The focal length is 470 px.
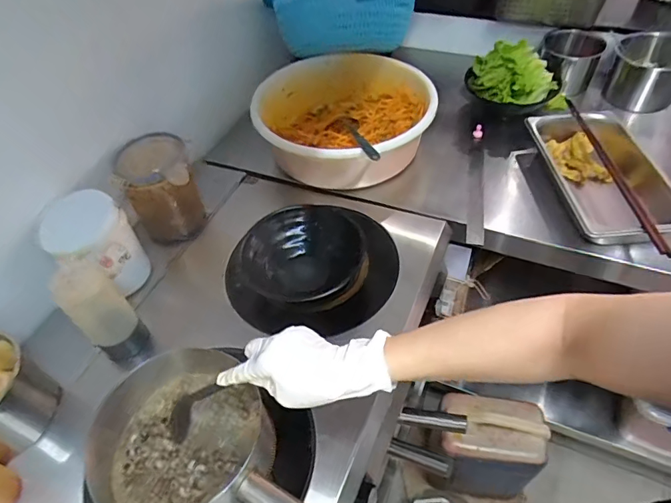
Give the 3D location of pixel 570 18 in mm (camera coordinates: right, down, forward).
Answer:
(522, -518, 1040)

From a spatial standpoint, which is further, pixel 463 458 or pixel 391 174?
pixel 463 458

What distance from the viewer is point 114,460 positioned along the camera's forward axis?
0.588m

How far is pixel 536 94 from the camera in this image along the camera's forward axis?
3.110ft

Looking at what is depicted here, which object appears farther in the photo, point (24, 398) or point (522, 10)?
point (522, 10)

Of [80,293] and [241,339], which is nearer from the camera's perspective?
[80,293]

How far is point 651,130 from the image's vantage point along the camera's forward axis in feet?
3.165

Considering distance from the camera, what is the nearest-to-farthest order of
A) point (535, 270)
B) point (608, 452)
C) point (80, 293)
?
point (80, 293) < point (535, 270) < point (608, 452)

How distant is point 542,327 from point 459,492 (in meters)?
1.004

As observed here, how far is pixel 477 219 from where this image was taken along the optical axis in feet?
2.735

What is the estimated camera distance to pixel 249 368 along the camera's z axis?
46.9 cm

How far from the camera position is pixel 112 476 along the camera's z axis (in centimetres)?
57.5

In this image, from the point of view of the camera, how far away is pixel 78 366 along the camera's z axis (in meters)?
0.748

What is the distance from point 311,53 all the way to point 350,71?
0.102 meters

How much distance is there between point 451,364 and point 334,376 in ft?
0.360

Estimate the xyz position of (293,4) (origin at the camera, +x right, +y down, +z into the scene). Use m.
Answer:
(-0.083, -0.495, 0.936)

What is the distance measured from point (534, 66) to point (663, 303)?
0.772 metres

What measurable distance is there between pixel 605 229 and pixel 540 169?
0.223m

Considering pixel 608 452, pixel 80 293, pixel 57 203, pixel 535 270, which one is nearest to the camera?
pixel 80 293

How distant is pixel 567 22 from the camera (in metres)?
1.056

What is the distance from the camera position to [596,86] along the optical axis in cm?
100.9

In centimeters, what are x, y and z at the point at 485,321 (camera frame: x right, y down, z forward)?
(13.6, 6.4, 42.3)

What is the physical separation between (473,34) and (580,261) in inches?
27.56
